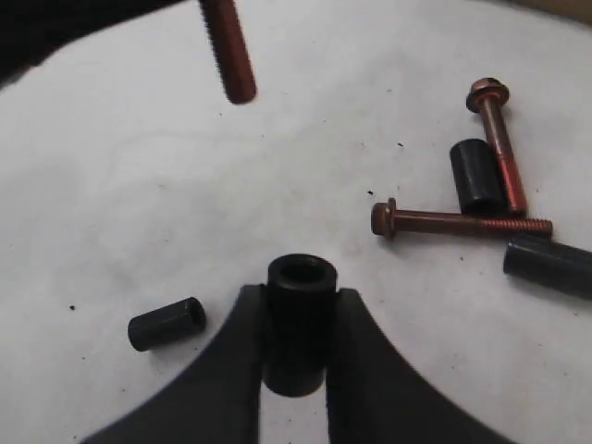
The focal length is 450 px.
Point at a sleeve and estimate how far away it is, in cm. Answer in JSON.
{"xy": [301, 326], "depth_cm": 10.6}
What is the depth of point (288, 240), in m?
0.244
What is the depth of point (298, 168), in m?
0.268
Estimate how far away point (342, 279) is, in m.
0.220
